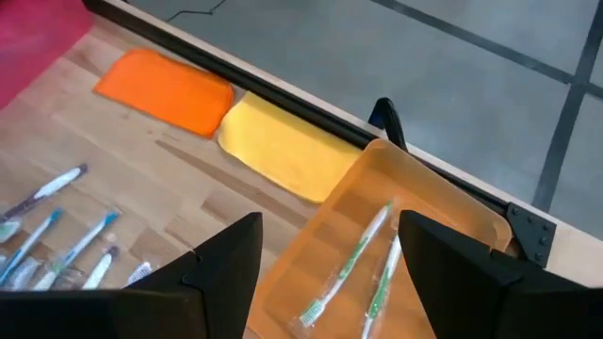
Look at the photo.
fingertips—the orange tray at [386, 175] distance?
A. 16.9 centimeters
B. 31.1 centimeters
B
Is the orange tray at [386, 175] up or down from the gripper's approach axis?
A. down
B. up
A
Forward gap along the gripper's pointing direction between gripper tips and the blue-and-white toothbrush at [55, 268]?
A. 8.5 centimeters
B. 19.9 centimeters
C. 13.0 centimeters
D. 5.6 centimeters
B
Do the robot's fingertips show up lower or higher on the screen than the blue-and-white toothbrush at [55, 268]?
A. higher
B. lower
A
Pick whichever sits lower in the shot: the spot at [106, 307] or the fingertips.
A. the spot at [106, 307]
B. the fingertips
A
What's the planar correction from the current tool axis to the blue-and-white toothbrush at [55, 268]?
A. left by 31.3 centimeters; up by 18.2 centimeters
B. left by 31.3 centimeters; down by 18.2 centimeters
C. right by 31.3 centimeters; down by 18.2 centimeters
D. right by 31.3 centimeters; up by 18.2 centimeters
B
